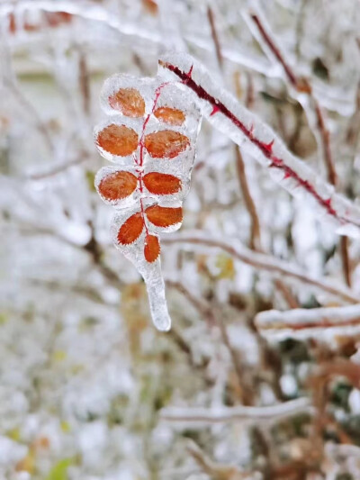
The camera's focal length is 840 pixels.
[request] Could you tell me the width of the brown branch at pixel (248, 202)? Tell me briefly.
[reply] About 0.5 cm, judging by the image.
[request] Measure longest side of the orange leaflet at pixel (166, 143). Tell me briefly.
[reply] Around 1.4 cm, longest side.
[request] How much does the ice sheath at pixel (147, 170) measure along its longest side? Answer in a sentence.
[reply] I'd guess 8.2 cm.
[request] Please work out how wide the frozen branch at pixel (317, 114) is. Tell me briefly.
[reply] 0.7 cm
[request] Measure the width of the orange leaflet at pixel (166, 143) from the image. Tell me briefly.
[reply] 0.9 cm, roughly.
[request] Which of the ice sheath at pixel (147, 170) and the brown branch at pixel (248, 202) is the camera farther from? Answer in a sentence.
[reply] I'd go with the brown branch.
